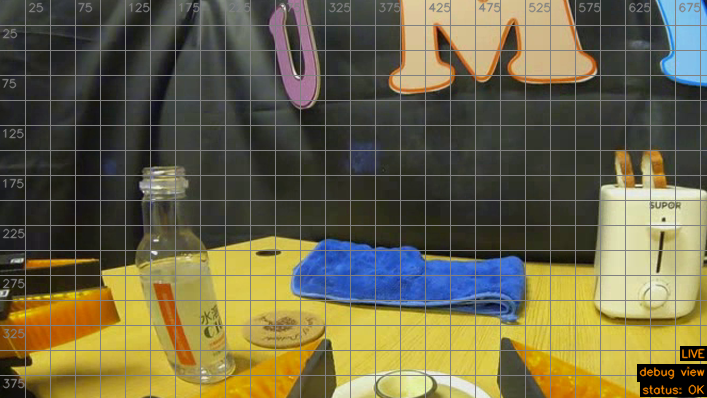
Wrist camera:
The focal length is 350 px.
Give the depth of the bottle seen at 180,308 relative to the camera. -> 9.3in
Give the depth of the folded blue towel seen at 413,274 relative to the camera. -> 18.4in
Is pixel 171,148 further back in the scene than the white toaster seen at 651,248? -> yes
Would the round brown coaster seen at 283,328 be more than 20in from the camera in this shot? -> no
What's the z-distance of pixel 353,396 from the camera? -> 5.8in
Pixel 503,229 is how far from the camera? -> 23.1in
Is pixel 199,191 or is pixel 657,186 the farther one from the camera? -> pixel 199,191
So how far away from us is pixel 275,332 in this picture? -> 13.7in
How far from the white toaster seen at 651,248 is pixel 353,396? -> 13.1in
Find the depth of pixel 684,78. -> 13.2in
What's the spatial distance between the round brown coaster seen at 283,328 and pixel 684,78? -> 29.0in
